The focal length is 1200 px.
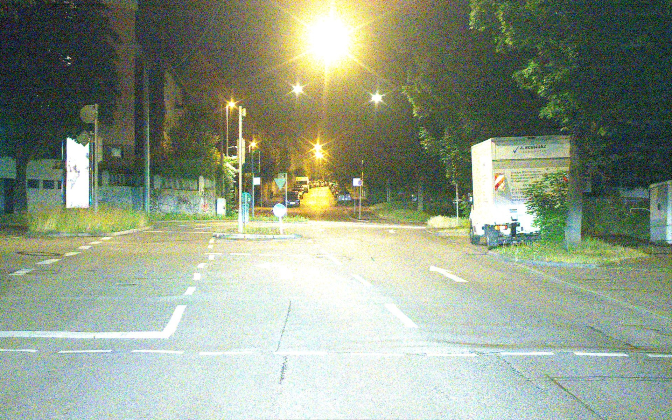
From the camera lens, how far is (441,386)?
31.6ft

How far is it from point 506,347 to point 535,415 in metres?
3.84

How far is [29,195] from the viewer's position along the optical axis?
63.0m

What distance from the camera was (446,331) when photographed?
13529 mm

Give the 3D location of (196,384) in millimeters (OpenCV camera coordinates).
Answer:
(-1118, 1443, 9773)

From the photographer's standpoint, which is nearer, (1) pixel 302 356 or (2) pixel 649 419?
(2) pixel 649 419

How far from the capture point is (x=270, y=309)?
15.8 meters

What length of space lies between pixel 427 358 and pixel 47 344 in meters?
3.86

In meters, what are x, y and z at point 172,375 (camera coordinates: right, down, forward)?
(-1.34, 1.40, 9.97)

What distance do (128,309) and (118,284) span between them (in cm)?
388

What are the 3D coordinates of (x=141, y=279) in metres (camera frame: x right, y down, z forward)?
(-3.34, 1.27, 20.82)

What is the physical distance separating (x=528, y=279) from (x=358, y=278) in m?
3.26

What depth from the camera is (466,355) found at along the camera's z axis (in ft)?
38.2

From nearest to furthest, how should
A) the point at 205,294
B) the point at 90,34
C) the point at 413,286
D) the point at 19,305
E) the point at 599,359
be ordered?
the point at 599,359
the point at 19,305
the point at 205,294
the point at 413,286
the point at 90,34

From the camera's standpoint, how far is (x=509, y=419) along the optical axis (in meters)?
8.24

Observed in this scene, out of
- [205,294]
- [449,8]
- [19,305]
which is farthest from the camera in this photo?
[449,8]

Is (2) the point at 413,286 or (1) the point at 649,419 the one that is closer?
(1) the point at 649,419

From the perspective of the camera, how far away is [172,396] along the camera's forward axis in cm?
905

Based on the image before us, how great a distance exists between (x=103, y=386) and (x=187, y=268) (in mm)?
14041

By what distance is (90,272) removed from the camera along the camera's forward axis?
22.3 m

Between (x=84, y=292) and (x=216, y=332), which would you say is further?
(x=84, y=292)

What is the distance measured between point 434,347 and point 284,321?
2.87 meters

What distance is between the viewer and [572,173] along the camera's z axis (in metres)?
31.4
